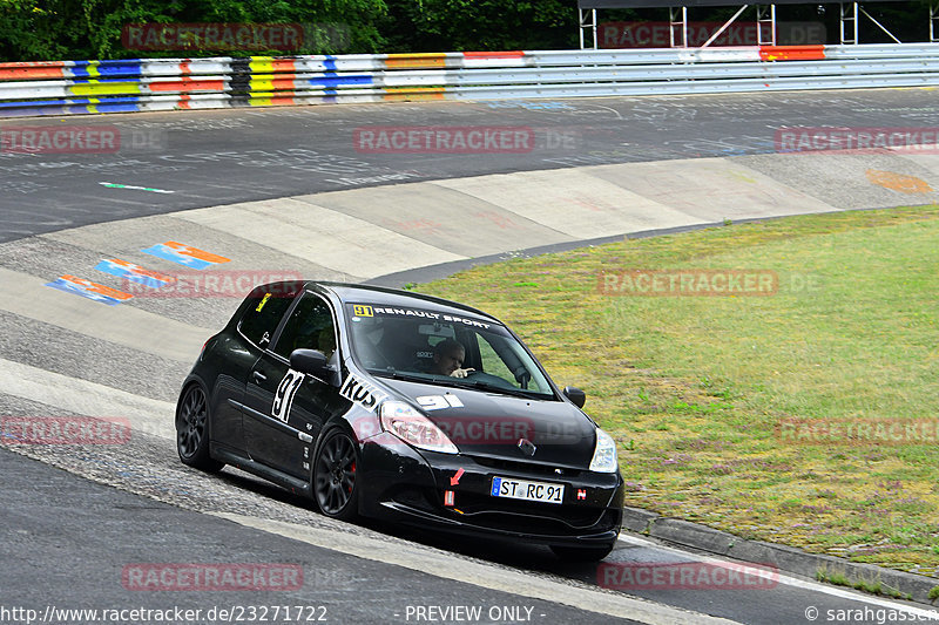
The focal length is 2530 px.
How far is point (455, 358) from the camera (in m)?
17.078
